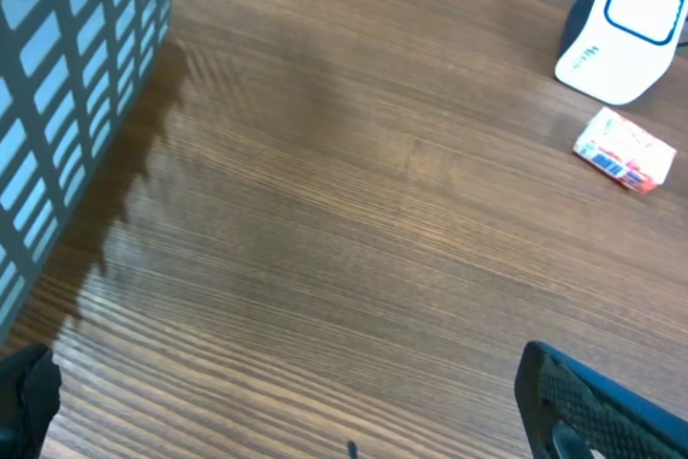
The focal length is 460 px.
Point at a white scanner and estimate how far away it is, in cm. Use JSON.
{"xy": [629, 12], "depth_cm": 44.8}
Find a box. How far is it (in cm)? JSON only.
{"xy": [616, 145], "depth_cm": 41.8}
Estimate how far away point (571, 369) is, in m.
0.078
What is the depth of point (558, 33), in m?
0.528
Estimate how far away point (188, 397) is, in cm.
27.6
